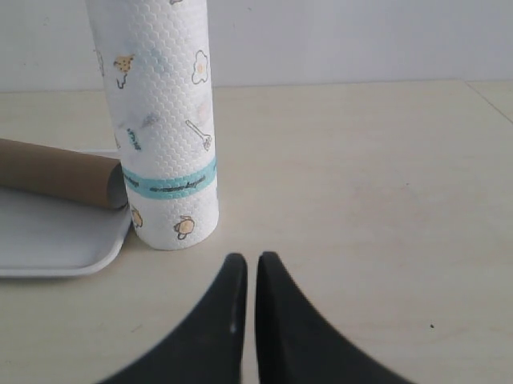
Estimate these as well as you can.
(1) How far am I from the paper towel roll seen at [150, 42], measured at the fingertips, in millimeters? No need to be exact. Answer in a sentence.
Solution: The gap between the jaw tips and the paper towel roll seen at [150, 42] is about 199 mm.
